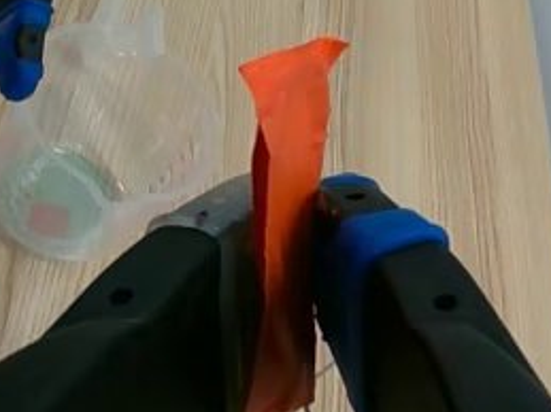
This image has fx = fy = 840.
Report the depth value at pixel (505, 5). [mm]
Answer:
785
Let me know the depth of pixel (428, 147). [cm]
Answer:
62.1
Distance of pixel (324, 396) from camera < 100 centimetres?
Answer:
yes
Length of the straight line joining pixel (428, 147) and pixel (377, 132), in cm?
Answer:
4.9
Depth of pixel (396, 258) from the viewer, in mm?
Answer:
99
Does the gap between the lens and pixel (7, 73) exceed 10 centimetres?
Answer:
yes
